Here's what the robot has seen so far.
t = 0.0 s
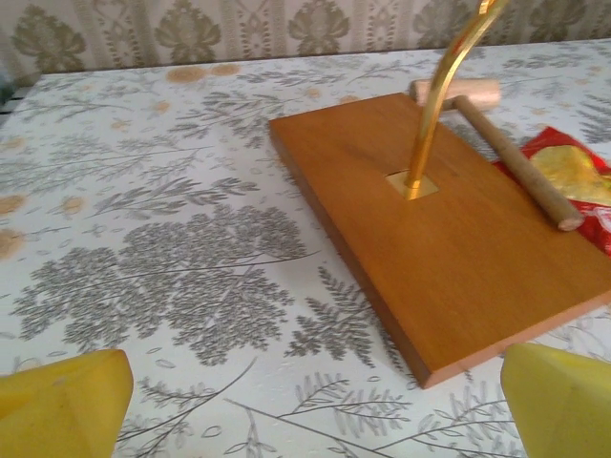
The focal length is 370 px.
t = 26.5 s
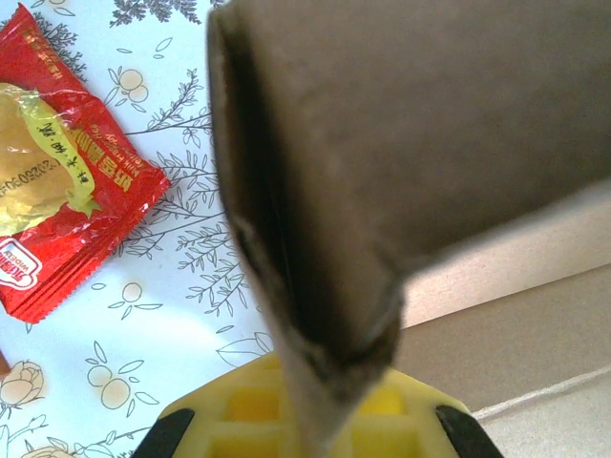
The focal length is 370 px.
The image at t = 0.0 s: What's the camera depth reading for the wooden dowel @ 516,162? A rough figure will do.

approx. 0.23 m

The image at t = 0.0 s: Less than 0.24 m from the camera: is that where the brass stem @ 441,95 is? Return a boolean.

true

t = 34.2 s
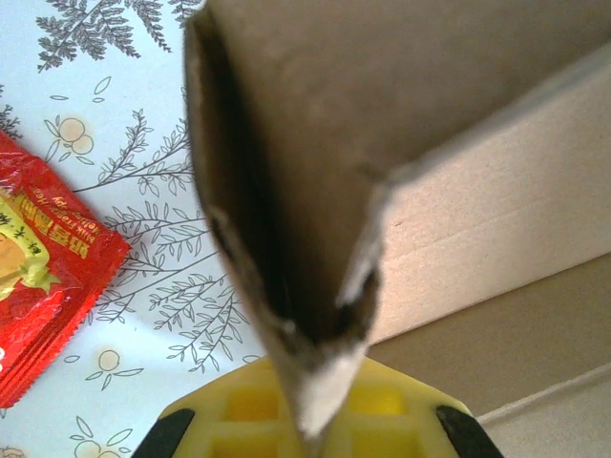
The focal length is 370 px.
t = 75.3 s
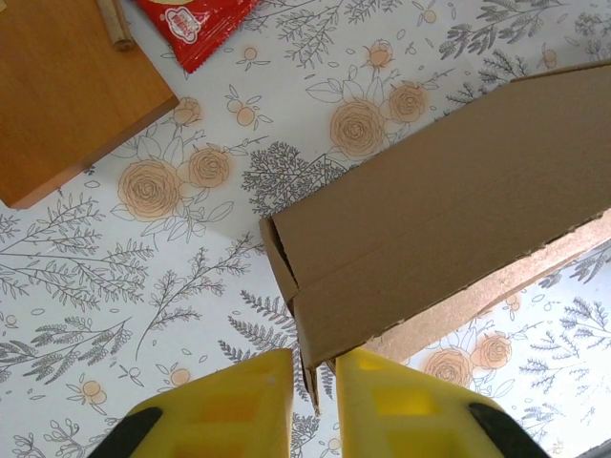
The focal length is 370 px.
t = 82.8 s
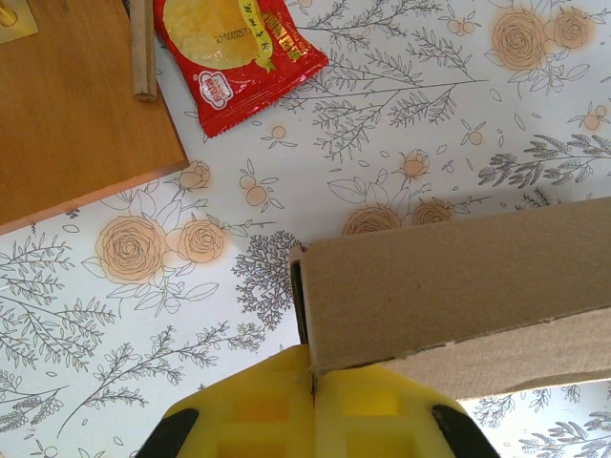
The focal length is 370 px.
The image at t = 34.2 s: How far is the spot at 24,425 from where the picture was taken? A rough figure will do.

approx. 0.15 m

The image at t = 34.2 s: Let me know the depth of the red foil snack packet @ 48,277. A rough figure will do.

approx. 0.14 m

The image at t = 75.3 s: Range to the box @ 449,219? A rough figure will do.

approx. 0.12 m

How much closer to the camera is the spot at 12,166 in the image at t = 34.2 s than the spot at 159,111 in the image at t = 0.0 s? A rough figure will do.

0.19 m

